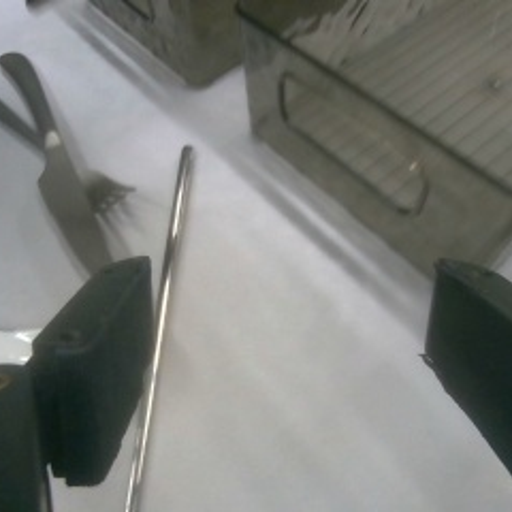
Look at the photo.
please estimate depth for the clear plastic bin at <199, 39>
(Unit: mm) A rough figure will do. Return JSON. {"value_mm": 264}
